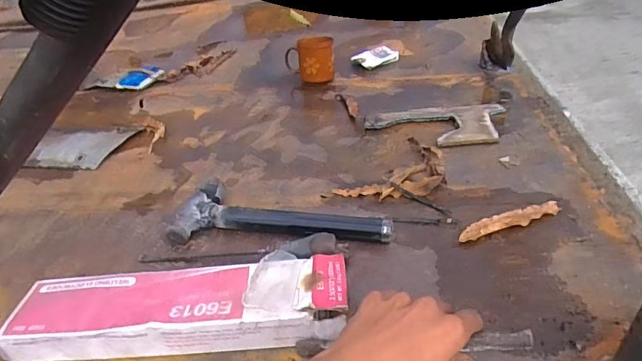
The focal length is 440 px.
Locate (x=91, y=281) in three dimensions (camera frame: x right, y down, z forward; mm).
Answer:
(-240, 105, 461)

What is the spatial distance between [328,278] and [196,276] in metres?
0.137

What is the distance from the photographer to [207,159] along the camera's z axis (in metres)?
0.705

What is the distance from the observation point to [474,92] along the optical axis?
801 millimetres

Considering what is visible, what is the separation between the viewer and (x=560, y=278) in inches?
17.70

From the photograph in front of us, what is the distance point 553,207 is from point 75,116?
84.8 centimetres

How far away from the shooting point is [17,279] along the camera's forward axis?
529 mm

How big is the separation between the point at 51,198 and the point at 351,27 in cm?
83.8

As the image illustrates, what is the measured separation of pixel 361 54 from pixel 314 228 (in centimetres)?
55.4

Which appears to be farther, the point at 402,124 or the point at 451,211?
the point at 402,124

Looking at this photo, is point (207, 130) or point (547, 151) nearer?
point (547, 151)

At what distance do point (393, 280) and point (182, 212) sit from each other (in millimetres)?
272

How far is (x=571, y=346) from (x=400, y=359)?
0.198 m

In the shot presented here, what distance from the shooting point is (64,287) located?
0.457 metres

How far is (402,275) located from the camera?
0.471 m

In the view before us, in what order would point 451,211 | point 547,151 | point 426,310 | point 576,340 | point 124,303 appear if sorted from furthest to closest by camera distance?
1. point 547,151
2. point 451,211
3. point 124,303
4. point 576,340
5. point 426,310

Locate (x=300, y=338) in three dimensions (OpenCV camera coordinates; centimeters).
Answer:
(-1.9, 14.6, 40.7)

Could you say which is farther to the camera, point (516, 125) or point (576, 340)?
point (516, 125)

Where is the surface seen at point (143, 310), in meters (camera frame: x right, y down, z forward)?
(-0.172, 0.126, 0.427)

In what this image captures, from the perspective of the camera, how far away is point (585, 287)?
0.437 m

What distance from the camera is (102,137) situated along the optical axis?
0.762 meters

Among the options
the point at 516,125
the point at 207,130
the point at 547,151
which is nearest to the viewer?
the point at 547,151

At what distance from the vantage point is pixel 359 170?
2.084 ft
